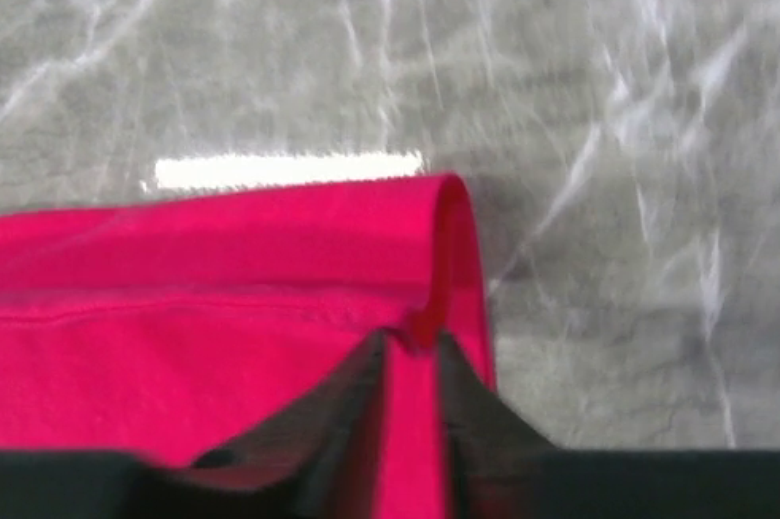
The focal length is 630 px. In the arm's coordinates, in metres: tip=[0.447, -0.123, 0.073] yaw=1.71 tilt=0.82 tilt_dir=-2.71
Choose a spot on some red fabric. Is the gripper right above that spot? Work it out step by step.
Red fabric: pixel (150, 330)
Going straight down, the gripper lands at: (469, 307)
Offset right in the image: about -0.130 m
Offset up in the image: about -0.016 m
Image right, in the arm's axes = (cos(yaw), sin(yaw)) = (cos(1.71), sin(1.71)) = (-0.139, 0.990)
Image up, in the arm's axes = (-sin(yaw), cos(yaw)) = (-0.990, -0.139)
Move = offset right * image right + offset up * image up = -0.130 * (-0.139, 0.990) + (-0.016) * (-0.990, -0.139) = (0.034, -0.126) m
New position = tip + move = (0.447, -0.123) + (0.034, -0.126) = (0.481, -0.249) m
Length of the move = sqrt(0.034^2 + (-0.126)^2) = 0.131 m
Lined up (within 0.02 m)? 0.131 >= 0.02, so no
